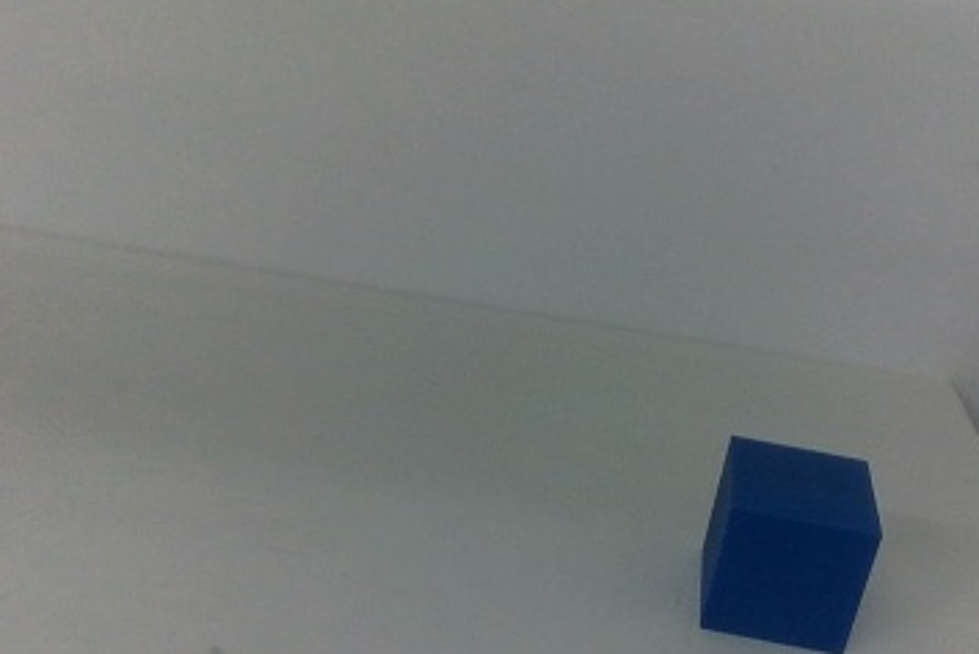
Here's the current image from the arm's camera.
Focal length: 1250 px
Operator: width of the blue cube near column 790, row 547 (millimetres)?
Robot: approximately 53 millimetres
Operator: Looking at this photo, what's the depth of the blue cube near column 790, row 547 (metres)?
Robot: approximately 0.400 metres
